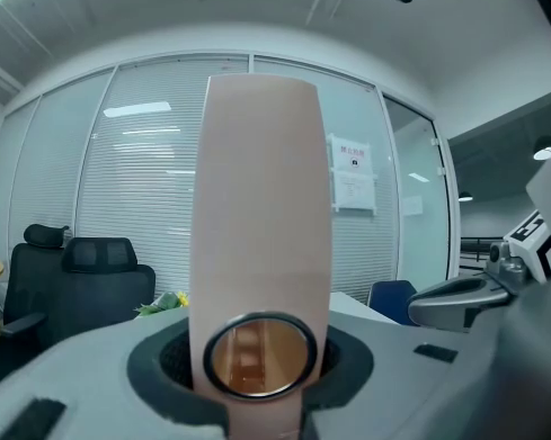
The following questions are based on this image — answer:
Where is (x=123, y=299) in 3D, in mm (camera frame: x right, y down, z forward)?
(-672, 373, 541)

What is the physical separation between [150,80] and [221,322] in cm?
149.9

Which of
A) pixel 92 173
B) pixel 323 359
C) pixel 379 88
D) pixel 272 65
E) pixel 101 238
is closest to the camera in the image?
pixel 323 359

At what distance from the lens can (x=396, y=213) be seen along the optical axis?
113.2 centimetres

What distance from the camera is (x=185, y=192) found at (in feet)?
2.657

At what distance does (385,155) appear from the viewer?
1.145 metres

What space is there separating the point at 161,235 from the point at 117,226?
0.287 meters

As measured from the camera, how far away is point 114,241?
600mm

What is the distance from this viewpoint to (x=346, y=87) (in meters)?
1.126

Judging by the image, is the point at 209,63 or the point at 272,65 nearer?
the point at 209,63

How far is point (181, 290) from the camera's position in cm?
77.3

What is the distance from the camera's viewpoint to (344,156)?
3.408 feet

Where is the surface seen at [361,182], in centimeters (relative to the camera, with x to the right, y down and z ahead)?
(55.8, -23.7, 105.6)

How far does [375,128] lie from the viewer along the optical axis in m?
1.147

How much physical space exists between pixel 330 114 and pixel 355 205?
0.642m

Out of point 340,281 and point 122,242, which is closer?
point 122,242

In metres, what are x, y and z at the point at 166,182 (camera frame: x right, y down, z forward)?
(-0.585, -0.204, 0.787)

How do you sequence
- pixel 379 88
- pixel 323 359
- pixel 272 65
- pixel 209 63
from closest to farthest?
pixel 323 359
pixel 209 63
pixel 272 65
pixel 379 88

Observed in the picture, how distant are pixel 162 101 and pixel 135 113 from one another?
0.638 ft

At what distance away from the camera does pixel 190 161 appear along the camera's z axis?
82.5 cm

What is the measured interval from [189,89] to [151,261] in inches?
43.24

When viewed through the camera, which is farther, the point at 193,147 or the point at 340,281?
the point at 340,281

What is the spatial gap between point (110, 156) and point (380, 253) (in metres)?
1.839
